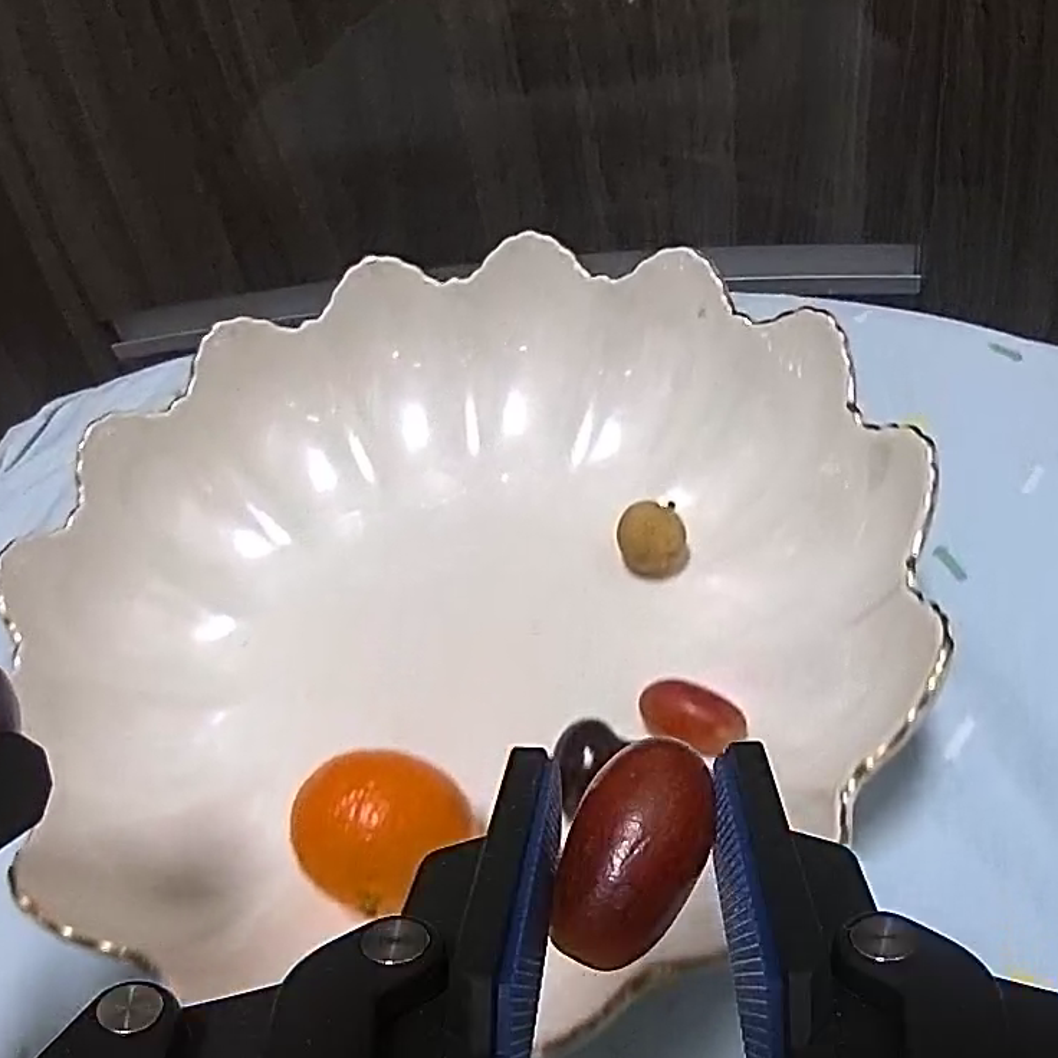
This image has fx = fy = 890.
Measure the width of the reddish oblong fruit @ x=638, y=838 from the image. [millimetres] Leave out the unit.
18
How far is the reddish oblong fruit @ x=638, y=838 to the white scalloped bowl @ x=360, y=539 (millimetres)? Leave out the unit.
235
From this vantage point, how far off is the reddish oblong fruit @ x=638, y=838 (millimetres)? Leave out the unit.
109
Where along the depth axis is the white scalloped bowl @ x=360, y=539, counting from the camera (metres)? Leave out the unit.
0.317
